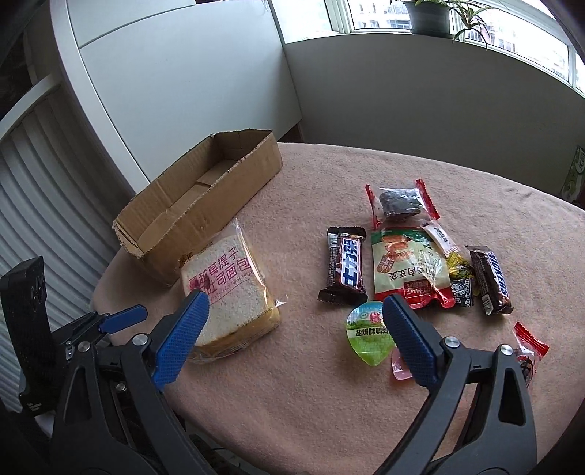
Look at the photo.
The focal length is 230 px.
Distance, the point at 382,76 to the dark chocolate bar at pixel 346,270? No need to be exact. 67 cm
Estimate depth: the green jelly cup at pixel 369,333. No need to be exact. 15 cm
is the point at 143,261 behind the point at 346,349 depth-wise Yep
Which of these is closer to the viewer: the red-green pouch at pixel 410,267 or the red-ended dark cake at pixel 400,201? The red-green pouch
